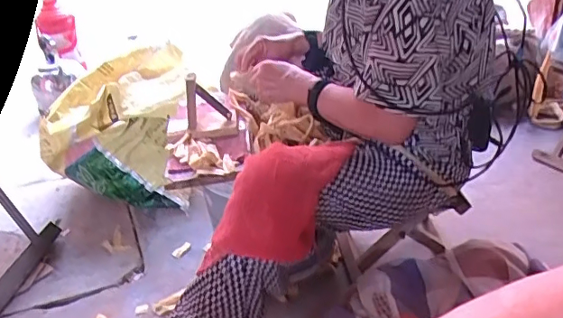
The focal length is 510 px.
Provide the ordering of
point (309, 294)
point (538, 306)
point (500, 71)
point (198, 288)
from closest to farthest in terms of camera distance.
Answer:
point (538, 306), point (198, 288), point (500, 71), point (309, 294)

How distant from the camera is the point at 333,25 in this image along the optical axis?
0.972 m

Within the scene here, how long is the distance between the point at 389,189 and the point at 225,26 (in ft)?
2.914

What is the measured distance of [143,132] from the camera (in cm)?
131.5

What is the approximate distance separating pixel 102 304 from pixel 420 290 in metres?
0.642

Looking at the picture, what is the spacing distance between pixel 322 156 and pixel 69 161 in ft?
2.568

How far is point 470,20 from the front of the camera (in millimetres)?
814

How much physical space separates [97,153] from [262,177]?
2.290 feet

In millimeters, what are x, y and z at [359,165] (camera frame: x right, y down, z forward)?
(129, 11, 849)

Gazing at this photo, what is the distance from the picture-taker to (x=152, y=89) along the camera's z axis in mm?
1328

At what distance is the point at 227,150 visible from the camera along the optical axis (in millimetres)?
938

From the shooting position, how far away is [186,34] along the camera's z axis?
169.8 centimetres

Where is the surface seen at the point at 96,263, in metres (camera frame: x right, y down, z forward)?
(-0.430, 0.242, 1.188)

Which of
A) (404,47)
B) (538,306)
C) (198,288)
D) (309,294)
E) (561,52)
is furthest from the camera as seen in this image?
(561,52)

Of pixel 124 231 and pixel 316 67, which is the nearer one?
pixel 316 67

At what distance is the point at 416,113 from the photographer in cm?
76.6

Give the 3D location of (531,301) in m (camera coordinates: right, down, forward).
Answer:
(0.140, 0.080, 0.287)

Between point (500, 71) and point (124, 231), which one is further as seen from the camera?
point (124, 231)

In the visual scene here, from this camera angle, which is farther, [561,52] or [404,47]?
[561,52]

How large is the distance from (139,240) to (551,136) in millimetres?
1141

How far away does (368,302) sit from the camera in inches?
32.67

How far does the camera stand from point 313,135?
100.6 centimetres

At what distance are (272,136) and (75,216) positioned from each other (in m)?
0.672
